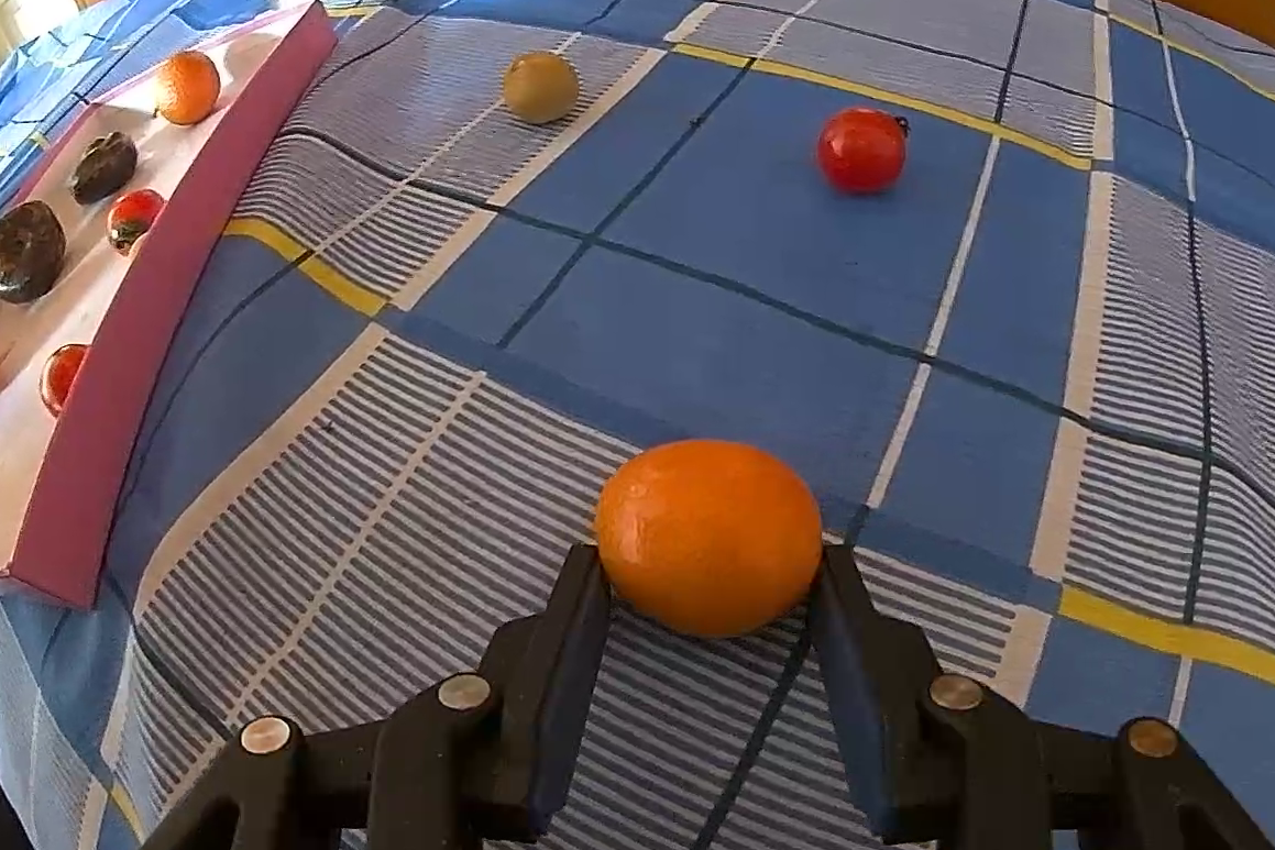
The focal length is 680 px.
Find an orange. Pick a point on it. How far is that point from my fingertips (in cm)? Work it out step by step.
Where the fingertips would meet: at (713, 568), depth ≈ 12.9 cm
Orange: at (710, 538), depth ≈ 10.6 cm
Ahead = object depth - fingertip depth = 10.6 - 12.9 = -2.3 cm
Right of the fingertips ≈ -0.1 cm
Down from the fingertips ≈ -1.2 cm
Distance = √(ahead² + right² + down²) = √((-2.3)² + (-0.1)² + (-1.2)²) = 2.6 cm
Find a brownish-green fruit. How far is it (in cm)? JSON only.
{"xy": [540, 85], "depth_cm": 20.4}
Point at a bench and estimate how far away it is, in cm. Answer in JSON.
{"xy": [942, 274], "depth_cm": 17.3}
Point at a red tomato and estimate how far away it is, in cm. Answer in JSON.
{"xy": [863, 148], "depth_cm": 18.0}
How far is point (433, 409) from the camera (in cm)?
15.2
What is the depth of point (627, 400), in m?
0.153
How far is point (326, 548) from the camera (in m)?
0.130
